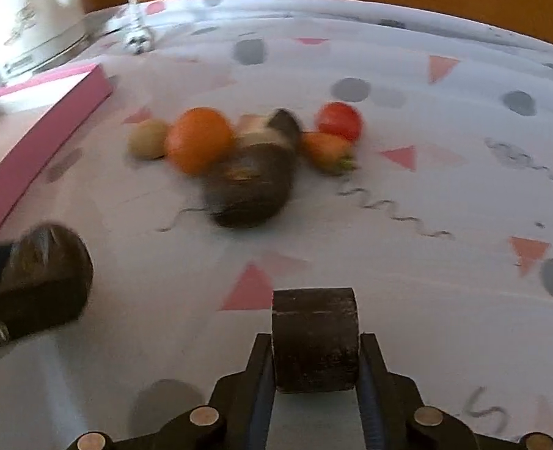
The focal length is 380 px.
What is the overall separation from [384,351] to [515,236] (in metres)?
0.10

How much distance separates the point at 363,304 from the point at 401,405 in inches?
2.86

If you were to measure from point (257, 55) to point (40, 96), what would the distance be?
224 millimetres

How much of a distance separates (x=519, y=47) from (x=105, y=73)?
432 mm

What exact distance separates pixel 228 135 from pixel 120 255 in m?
0.09

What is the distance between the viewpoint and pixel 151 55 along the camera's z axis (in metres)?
0.33

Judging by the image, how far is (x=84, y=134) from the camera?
0.843ft

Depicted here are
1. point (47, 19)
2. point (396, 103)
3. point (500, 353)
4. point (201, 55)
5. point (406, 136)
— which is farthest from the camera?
point (47, 19)

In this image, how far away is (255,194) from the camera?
16.8 cm

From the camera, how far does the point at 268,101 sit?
27.3cm

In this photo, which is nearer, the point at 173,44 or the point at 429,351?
the point at 429,351

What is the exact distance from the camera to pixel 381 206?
190mm

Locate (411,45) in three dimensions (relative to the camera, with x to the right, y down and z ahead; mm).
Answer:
(130, -182, 329)

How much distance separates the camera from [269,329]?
0.474 feet

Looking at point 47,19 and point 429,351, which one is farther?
point 47,19

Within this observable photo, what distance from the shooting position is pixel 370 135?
0.774 feet

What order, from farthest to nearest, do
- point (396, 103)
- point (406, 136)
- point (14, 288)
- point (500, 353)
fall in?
point (396, 103) → point (406, 136) → point (500, 353) → point (14, 288)

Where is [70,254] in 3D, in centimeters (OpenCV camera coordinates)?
(-7.6, 1.0, 12.3)

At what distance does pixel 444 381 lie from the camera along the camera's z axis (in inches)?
4.81

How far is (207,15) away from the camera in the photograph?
423mm

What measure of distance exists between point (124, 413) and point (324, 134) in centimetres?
17.2

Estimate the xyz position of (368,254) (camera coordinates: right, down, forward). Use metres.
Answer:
(0.042, 0.013, 0.168)

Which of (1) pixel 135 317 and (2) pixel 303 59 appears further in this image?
(2) pixel 303 59
